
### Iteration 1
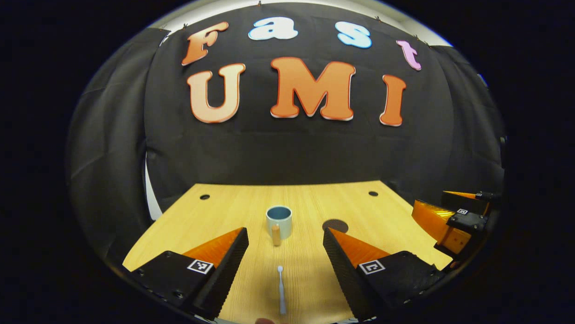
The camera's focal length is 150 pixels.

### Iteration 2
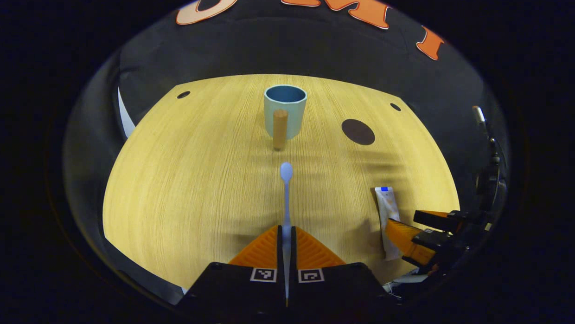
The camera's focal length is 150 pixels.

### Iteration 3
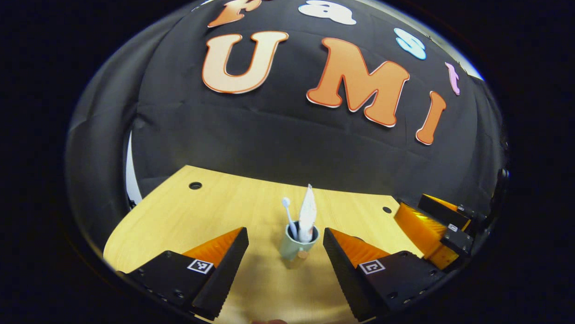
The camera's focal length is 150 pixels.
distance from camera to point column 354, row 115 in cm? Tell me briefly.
From the lens, point column 354, row 115 is about 49.6cm away.

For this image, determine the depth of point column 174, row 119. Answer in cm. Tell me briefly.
Point column 174, row 119 appears at a camera distance of 47.1cm.

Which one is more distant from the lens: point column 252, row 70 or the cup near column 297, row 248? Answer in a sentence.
Comparing the cup near column 297, row 248 and point column 252, row 70, the more distant object is point column 252, row 70.

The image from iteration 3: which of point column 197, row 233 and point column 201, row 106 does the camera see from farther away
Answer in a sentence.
Between point column 197, row 233 and point column 201, row 106, the more distant from the lens is point column 201, row 106.

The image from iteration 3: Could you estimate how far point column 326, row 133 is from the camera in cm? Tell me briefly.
The camera depth at point column 326, row 133 is 53.7cm.

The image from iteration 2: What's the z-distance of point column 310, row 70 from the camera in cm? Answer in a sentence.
In camera coordinates, point column 310, row 70 has a depth of 45.6cm.

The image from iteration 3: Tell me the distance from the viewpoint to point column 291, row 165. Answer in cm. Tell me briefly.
Point column 291, row 165 is at a depth of 60.6cm.

